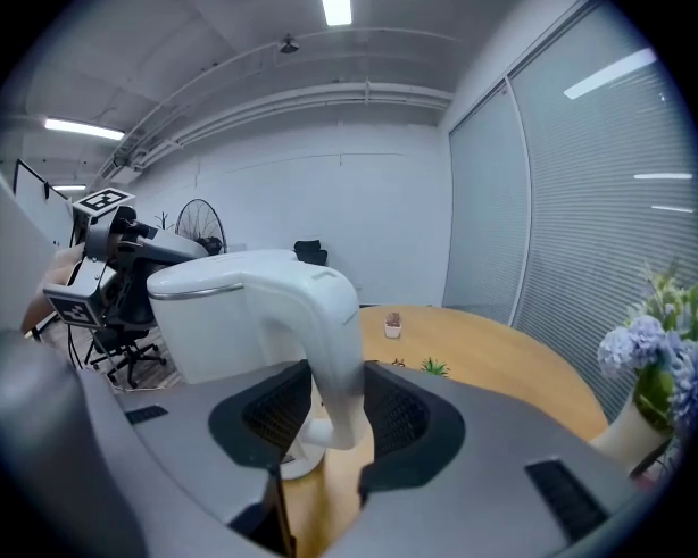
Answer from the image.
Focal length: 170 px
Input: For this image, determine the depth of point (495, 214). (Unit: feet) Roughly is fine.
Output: Roughly 4 feet from the viewpoint.
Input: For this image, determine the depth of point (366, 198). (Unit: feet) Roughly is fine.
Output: Roughly 7 feet from the viewpoint.
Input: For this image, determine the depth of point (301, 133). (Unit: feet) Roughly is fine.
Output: Roughly 6 feet from the viewpoint.
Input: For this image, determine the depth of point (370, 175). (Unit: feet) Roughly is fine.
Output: Roughly 7 feet from the viewpoint.
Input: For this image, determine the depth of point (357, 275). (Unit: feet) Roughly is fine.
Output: Roughly 8 feet from the viewpoint.
